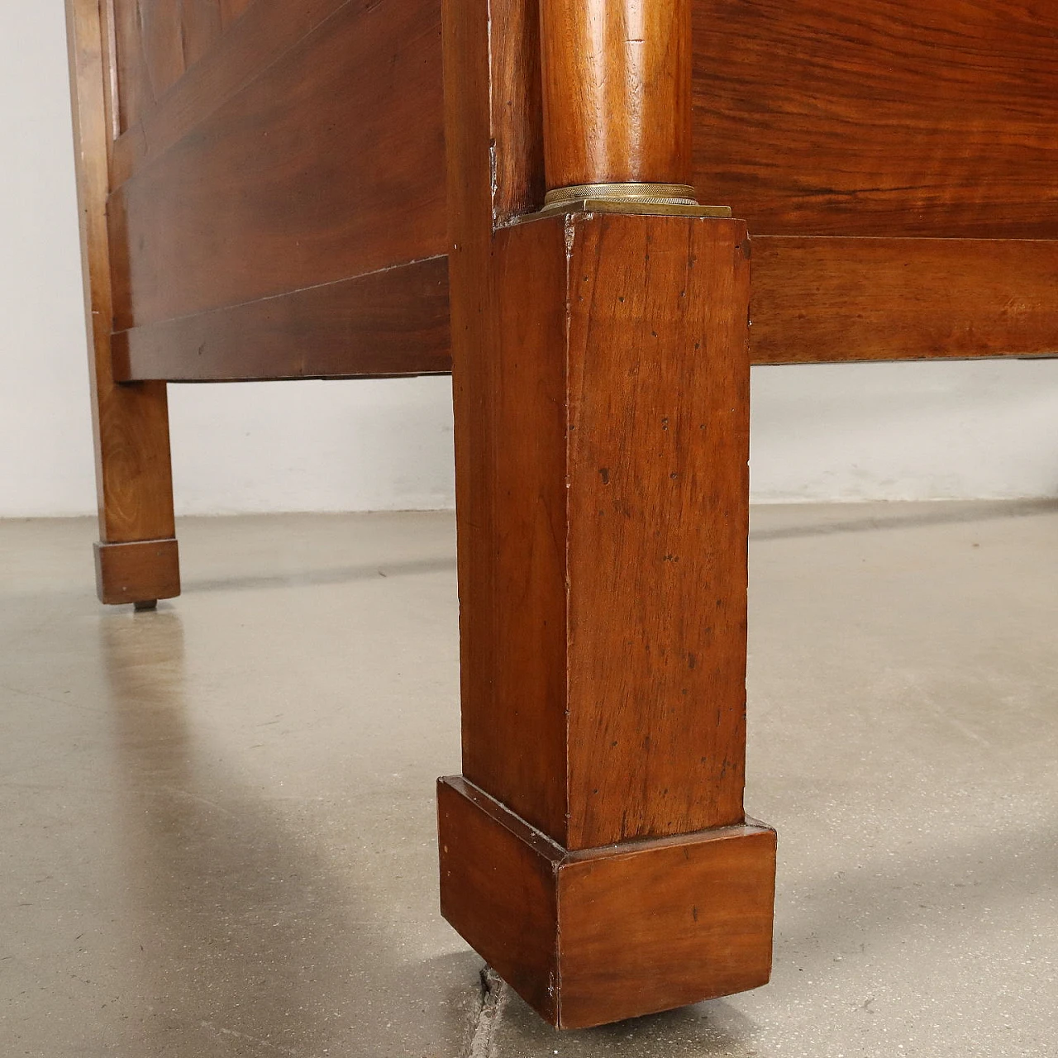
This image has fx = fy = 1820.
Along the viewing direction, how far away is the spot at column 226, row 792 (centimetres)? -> 117.6 centimetres from the camera.
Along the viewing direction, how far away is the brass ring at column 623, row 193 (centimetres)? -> 76.6 centimetres from the camera.
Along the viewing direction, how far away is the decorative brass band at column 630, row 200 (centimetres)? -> 76.5 centimetres from the camera.
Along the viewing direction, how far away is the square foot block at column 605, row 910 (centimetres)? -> 78.6 centimetres from the camera.
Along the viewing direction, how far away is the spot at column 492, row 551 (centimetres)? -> 83.8 centimetres from the camera.
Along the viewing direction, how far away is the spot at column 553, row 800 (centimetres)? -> 79.3 centimetres from the camera.
